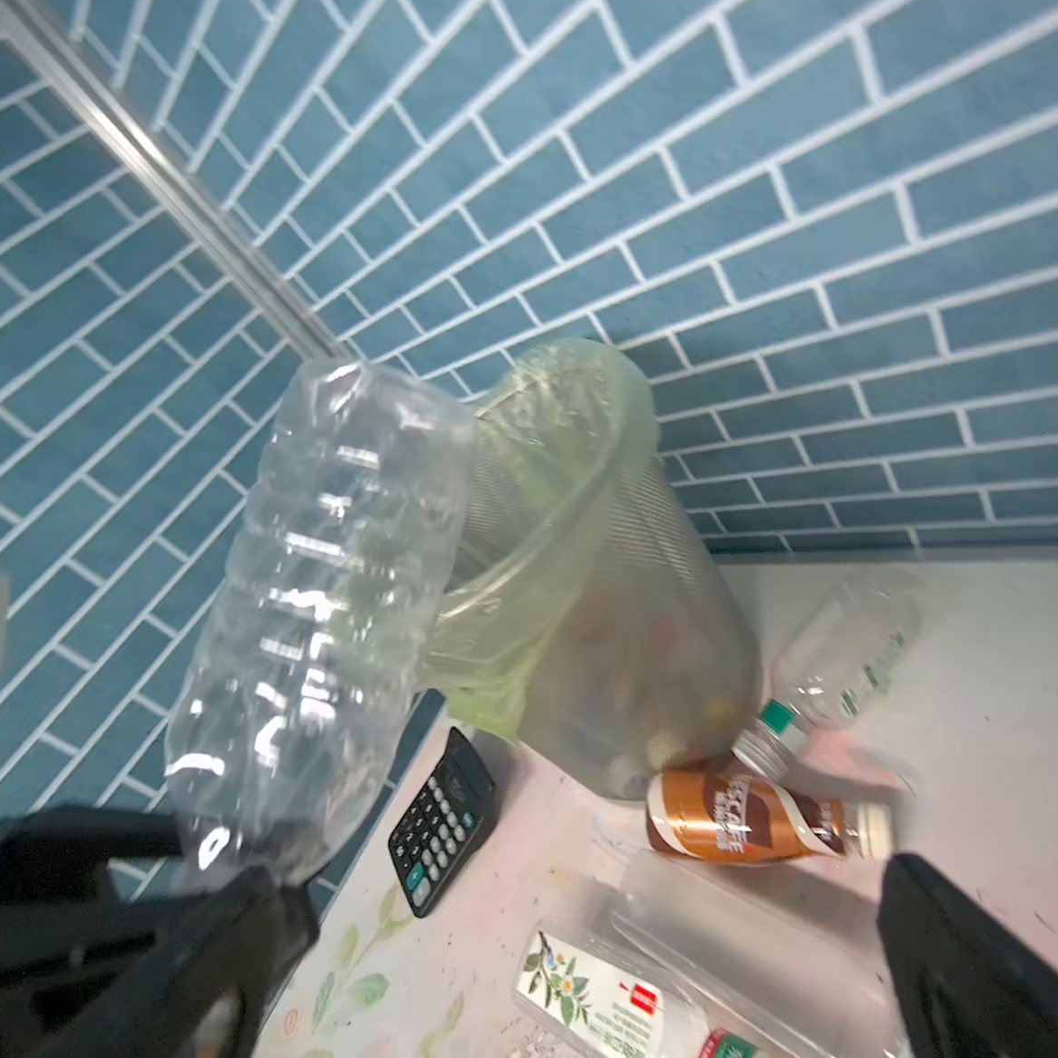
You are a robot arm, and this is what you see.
Operator: Suppose the brown bottle at (722, 819) moved straight down the image without any sideways drift. Would it end up in the right half of the frame?
Robot: yes
Operator: If someone meant to list the black calculator at (446, 823) and the brown bottle at (722, 819) from right to left but mistakenly went left to right, which would they name first, the brown bottle at (722, 819) or the black calculator at (446, 823)?
Robot: the black calculator
